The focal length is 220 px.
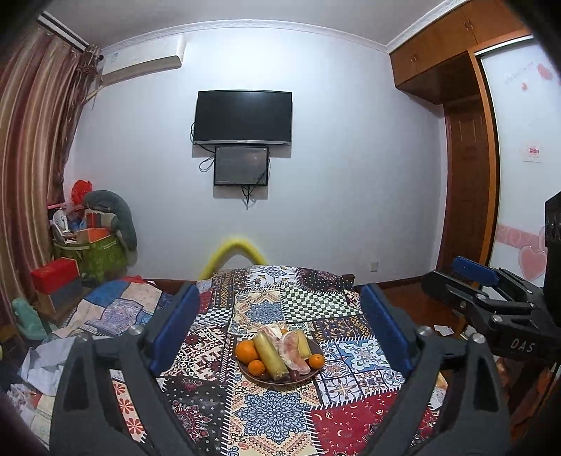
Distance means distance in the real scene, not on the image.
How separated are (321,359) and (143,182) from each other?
171.1cm

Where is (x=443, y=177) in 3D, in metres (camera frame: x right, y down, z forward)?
(1.749, -0.528, 1.805)

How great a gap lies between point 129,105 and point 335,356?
214.9 centimetres

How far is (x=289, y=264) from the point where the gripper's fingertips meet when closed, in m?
1.651

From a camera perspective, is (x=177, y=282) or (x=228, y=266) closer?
(x=177, y=282)

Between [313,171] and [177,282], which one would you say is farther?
[313,171]

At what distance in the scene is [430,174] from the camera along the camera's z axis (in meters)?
1.803

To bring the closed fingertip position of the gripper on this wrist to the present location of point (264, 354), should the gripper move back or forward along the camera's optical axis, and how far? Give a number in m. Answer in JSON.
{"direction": "forward", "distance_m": 0.249}

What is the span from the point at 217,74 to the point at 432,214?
2453 millimetres

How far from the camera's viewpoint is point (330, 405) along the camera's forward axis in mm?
289

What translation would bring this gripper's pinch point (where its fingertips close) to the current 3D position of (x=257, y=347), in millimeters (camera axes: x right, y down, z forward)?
(-49, 216, 264)

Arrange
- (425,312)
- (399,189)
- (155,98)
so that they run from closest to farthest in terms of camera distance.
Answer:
(155,98), (425,312), (399,189)

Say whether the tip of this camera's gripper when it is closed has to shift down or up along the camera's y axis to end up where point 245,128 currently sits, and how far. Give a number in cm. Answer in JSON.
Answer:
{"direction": "up", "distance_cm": 73.9}

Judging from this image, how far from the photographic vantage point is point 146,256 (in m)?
1.556

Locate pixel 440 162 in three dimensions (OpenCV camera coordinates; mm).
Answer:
(1729, -687, 1801)

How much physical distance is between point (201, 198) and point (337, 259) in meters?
1.232

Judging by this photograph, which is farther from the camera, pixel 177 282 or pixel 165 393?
pixel 177 282

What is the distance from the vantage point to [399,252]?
1.917 meters

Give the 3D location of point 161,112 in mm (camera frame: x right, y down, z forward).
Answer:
(-960, -913, 1367)

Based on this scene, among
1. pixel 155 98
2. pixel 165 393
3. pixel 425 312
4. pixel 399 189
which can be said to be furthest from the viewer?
pixel 399 189

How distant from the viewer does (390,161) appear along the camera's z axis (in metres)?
1.715

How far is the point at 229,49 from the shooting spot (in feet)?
4.373

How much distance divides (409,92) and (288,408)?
2.496m

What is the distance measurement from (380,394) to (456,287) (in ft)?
1.170

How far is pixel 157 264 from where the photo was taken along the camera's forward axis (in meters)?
1.582

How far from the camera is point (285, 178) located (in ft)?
5.300

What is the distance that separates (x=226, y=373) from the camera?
366mm
